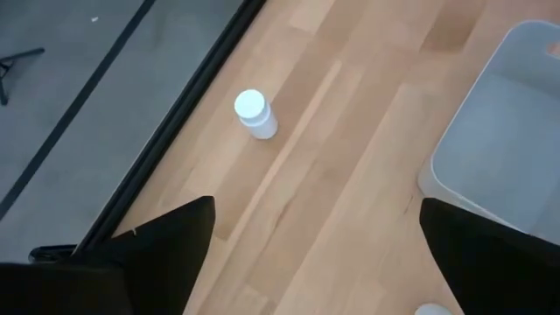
Prompt: narrower than 2 cm, the bottle at column 254, row 109?
Response: No.

Prompt: how far away is the bottle at column 254, row 109 from the camera in this shot
I need it in cm. Reply in plain English.
Response: That's 32.3 cm.

